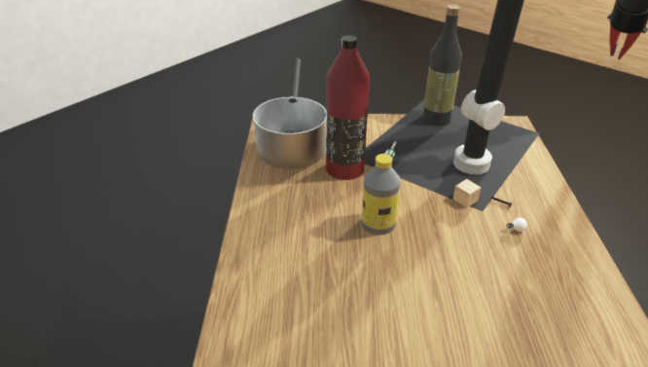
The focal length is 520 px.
The range from the camera to pixel 394,135 is 1.3 meters.
Between the bottle at 380,197 and the pot at 290,121, the lens is nearest to the bottle.
The range from the camera to the block at 466,193 is 1.1 meters.
The distance from the camera to pixel 630,220 is 2.5 meters.
